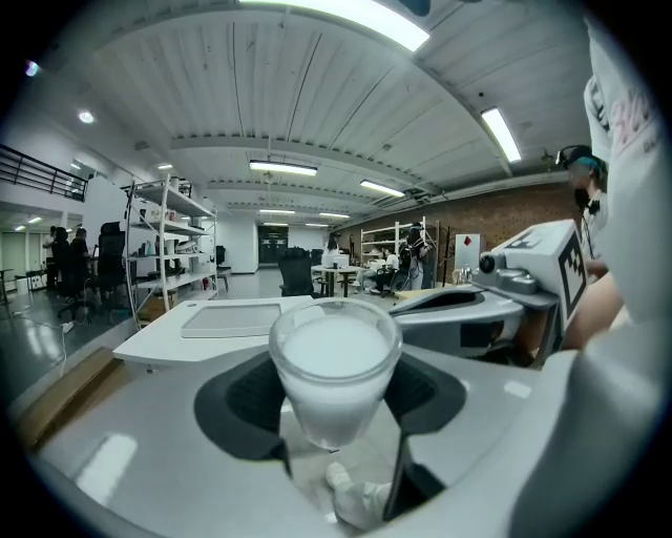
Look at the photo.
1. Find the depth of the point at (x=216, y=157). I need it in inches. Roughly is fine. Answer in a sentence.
Relative to the camera, the point at (x=216, y=157) sits at a depth of 79 in.
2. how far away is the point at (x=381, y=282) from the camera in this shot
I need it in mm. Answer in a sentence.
In this image, the depth of the point at (x=381, y=282) is roughly 3501 mm.
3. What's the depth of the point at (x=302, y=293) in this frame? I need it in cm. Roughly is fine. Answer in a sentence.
The distance between the lens and the point at (x=302, y=293) is 206 cm.
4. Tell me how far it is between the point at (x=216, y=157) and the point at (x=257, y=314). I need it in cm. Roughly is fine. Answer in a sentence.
The straight-line distance between the point at (x=216, y=157) and the point at (x=257, y=314) is 309 cm.
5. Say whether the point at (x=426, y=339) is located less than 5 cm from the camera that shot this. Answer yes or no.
no
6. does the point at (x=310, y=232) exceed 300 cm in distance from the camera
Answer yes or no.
yes
